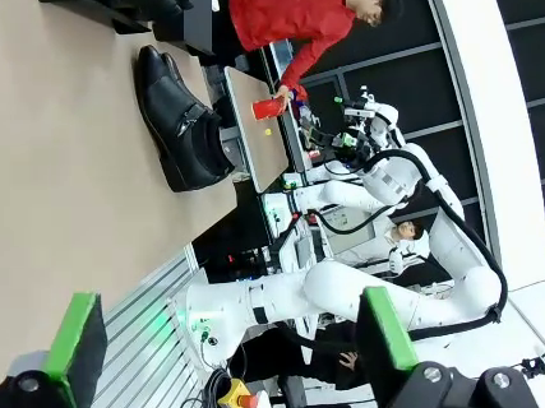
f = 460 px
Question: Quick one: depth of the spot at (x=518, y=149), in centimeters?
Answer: about 399.2 centimeters

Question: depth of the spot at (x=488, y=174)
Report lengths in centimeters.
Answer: about 408.8 centimeters

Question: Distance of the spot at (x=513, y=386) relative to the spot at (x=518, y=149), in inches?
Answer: about 179.6 inches

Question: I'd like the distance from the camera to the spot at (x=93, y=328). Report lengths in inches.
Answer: about 5.1 inches

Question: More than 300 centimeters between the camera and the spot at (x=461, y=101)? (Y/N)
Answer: Y

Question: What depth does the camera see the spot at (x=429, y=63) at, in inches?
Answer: about 162.8 inches

